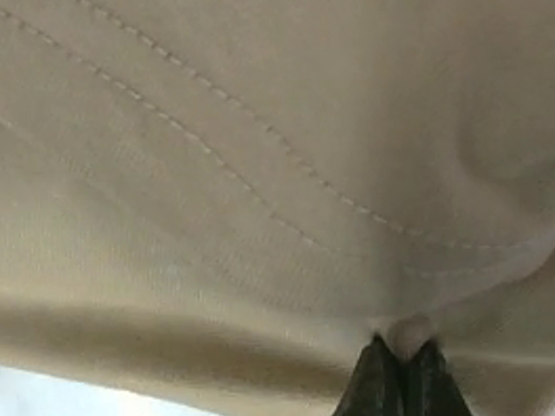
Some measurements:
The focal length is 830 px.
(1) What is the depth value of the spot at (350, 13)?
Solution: about 12.0 cm
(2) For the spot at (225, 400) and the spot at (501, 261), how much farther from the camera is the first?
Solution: about 3.9 cm
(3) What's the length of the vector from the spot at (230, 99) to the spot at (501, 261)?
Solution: about 5.0 cm
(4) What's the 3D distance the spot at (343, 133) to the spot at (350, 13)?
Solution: about 1.9 cm
